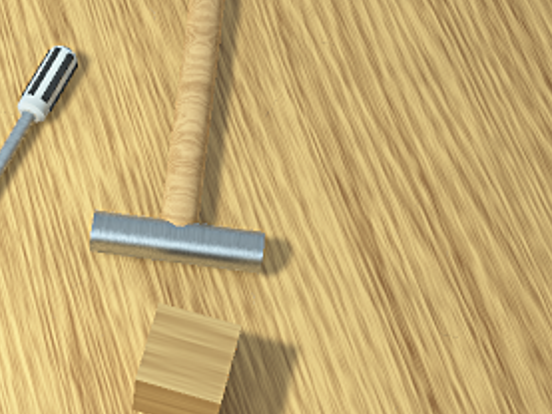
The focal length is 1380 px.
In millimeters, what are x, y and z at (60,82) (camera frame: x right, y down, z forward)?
(-147, -86, 934)

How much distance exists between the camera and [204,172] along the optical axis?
0.92 m

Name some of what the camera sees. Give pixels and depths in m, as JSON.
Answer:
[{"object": "hammer", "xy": [192, 122], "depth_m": 0.921}, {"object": "screwdriver", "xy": [30, 110], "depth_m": 0.918}]

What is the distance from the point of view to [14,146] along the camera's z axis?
2.978 feet

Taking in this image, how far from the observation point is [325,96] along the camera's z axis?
97.4 cm

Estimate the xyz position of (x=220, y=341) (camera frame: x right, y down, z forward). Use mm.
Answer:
(-33, 80, 820)

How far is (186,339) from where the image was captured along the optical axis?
817mm

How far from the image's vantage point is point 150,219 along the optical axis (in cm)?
88.3

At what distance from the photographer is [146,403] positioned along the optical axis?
2.723 ft

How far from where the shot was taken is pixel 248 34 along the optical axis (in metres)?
0.99

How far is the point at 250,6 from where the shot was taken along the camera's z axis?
1004 millimetres
